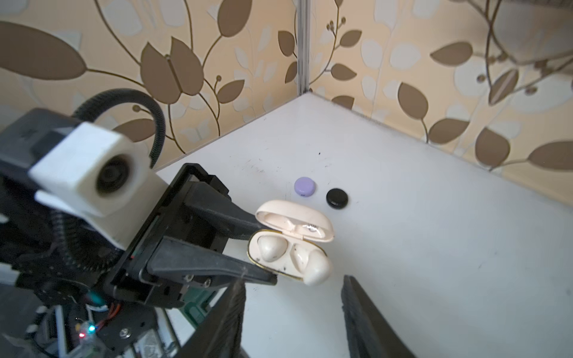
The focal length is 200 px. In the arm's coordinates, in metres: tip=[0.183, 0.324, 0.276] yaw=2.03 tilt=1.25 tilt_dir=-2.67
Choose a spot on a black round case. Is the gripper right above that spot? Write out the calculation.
Black round case: pixel (337, 198)
Spot straight below the gripper: (299, 355)
Offset right in the image ≈ 0.092 m
Offset up in the image ≈ 0.247 m
Image right, in the arm's axes = (cos(yaw), sin(yaw)) = (cos(2.03), sin(2.03)) = (-0.443, 0.896)
Image up, in the arm's axes = (-sin(yaw), cos(yaw)) = (-0.896, -0.443)
Move = offset right * image right + offset up * image up = 0.092 * (-0.443, 0.896) + 0.247 * (-0.896, -0.443) = (-0.262, -0.027) m
Goal = tip + move = (0.183, 0.324) + (-0.262, -0.027) = (-0.079, 0.297) m
Length of the move = sqrt((-0.262)^2 + (-0.027)^2) = 0.263 m
Lined up (within 0.02 m)? 0.263 >= 0.02, so no
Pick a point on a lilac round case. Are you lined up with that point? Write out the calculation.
Lilac round case: pixel (304, 186)
Spot straight below the gripper: (299, 355)
Offset right in the image ≈ 0.021 m
Offset up in the image ≈ 0.282 m
Image right, in the arm's axes = (cos(yaw), sin(yaw)) = (cos(2.03), sin(2.03)) = (-0.443, 0.896)
Image up, in the arm's axes = (-sin(yaw), cos(yaw)) = (-0.896, -0.443)
Move = offset right * image right + offset up * image up = 0.021 * (-0.443, 0.896) + 0.282 * (-0.896, -0.443) = (-0.262, -0.106) m
Goal = tip + move = (0.183, 0.324) + (-0.262, -0.106) = (-0.079, 0.218) m
Length of the move = sqrt((-0.262)^2 + (-0.106)^2) = 0.283 m
Lined up (within 0.02 m)? 0.283 >= 0.02, so no
